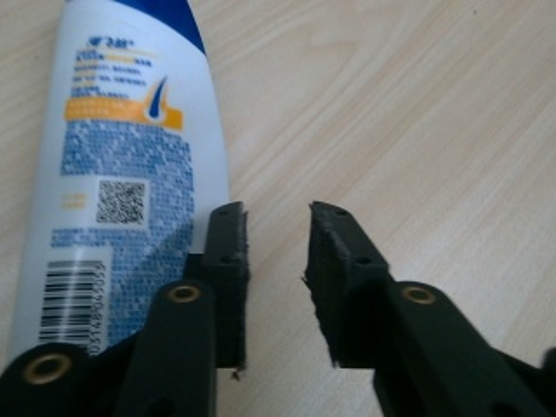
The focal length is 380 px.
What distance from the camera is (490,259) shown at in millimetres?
166

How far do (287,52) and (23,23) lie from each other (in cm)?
11.7

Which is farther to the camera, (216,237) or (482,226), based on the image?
(482,226)

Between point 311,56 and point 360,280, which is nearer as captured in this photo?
point 360,280

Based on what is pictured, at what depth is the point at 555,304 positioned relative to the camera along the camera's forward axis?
16.6 cm

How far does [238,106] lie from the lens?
163 millimetres

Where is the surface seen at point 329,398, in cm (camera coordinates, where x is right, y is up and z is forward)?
(1.8, -6.6, 13.3)

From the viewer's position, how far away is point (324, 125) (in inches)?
6.66

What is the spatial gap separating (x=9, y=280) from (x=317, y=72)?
0.499 feet

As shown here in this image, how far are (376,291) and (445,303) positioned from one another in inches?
0.49

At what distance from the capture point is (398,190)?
167 mm

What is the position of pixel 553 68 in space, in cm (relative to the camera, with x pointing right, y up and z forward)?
(14.7, 7.5, 21.4)

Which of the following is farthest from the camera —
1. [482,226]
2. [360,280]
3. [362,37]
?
[362,37]

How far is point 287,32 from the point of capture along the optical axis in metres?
0.18

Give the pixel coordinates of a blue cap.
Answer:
[174,16]

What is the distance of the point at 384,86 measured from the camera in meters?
0.18

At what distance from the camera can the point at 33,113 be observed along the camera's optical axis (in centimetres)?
14.1

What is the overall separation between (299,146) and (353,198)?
32mm
